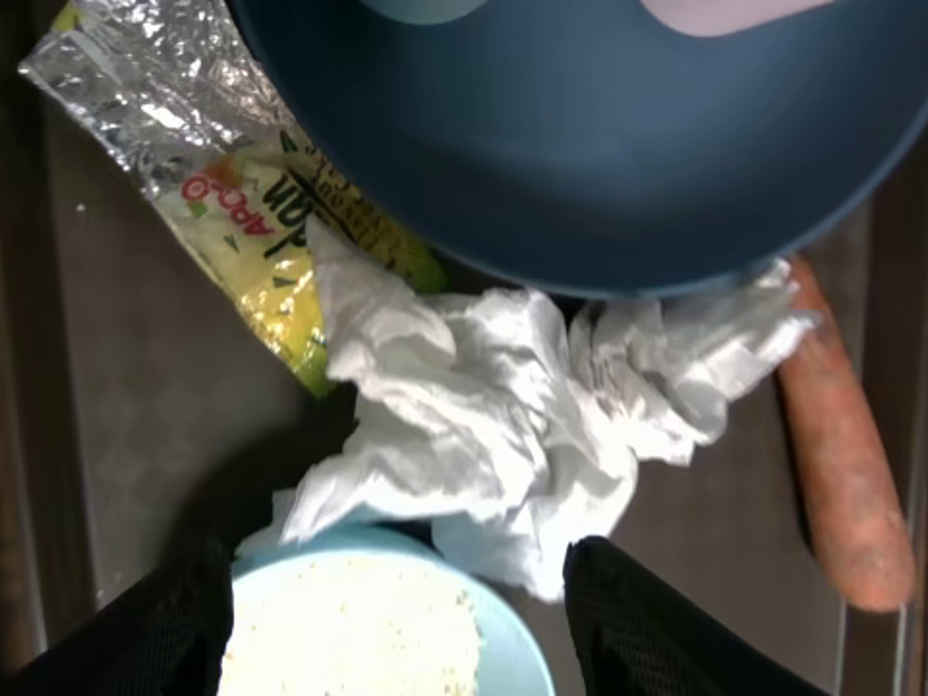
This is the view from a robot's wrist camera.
Is the gripper pointing at the blue plate at pixel x=613, y=155 tightly enough, meaning within 4 centimeters? Return a boolean.
=> False
How far in front of the end effector tip, along its axis, is the blue plate at pixel x=613, y=155, in centimetres? A rough figure will do.
=> Around 14 centimeters forward.
